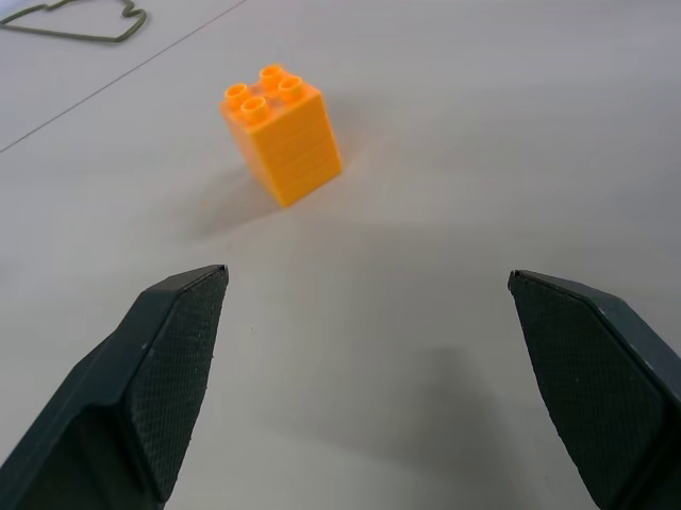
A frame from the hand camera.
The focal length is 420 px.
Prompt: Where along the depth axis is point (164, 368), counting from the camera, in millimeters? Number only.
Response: 66

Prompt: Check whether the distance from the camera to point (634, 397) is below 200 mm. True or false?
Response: True.

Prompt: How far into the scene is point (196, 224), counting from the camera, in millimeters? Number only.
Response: 196

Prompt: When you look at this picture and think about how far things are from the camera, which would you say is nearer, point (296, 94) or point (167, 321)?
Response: point (167, 321)

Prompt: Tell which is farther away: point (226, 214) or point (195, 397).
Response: point (226, 214)

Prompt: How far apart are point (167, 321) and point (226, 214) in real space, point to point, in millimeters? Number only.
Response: 133

